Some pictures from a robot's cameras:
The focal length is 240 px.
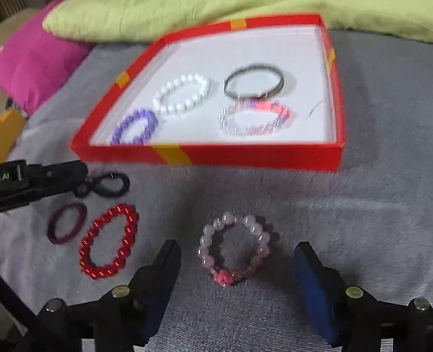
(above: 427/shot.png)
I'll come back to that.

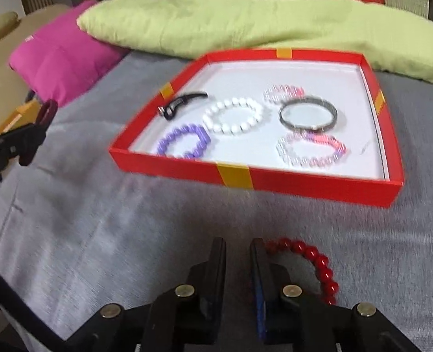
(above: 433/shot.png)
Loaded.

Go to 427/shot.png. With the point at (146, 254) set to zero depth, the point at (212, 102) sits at 0.072 m.
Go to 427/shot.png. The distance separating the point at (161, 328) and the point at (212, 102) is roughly 0.204 m.
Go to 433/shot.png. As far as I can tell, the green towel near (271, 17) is 0.359 m from the camera.
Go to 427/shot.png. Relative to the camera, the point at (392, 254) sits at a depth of 0.113 m.
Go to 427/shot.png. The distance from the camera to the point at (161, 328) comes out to 0.130 m.
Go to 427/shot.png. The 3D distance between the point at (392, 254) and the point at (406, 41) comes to 0.359 m.
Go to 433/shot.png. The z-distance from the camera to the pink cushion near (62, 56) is 0.465 m.
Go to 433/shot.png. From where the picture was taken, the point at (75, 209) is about 0.225 m away.
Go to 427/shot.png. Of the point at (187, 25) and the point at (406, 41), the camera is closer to the point at (406, 41).
